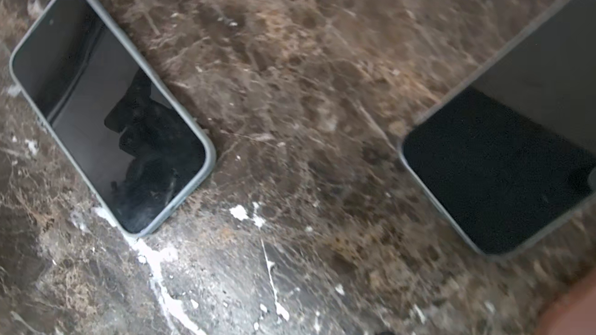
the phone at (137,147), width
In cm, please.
7.7cm.
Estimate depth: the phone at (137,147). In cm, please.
18.4cm.
